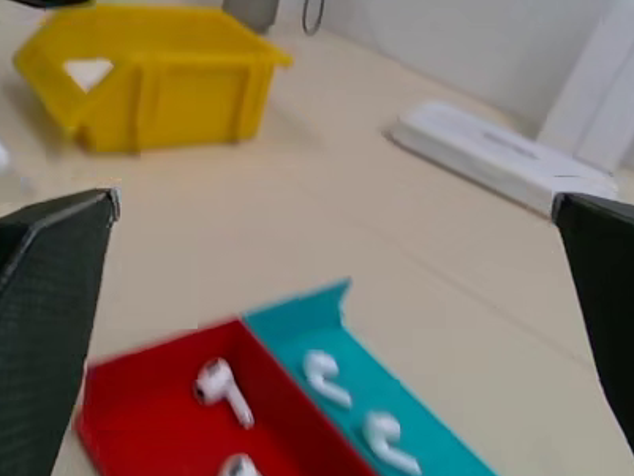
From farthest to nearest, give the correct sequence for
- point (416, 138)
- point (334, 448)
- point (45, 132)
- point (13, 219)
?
point (416, 138) > point (45, 132) > point (334, 448) > point (13, 219)

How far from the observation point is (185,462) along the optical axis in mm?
261

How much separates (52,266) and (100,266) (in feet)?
0.07

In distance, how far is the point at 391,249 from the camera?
17.97 inches

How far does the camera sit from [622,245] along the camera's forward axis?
0.08 meters

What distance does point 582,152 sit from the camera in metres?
0.72

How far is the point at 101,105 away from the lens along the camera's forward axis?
0.42 metres

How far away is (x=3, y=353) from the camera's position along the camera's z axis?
2.49 inches

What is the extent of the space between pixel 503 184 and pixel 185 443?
0.42m

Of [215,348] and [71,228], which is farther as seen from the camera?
[215,348]

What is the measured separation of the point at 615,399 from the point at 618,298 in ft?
0.04

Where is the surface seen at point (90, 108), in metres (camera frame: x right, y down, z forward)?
(-0.154, -0.089, 0.413)

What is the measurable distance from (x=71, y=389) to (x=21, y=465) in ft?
0.05

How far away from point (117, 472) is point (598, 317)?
8.44 inches

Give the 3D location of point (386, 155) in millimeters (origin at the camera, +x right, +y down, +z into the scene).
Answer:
(67, -80, 602)

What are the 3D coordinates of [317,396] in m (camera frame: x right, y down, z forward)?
(0.000, 0.076, 0.306)

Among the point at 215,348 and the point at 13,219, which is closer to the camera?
the point at 13,219

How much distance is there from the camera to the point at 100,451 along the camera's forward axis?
0.25 metres

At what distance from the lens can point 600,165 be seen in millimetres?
716

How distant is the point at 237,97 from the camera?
0.50 m

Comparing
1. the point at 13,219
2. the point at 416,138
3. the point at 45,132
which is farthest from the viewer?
the point at 416,138

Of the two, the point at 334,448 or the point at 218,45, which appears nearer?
the point at 334,448

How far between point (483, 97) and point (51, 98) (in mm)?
590
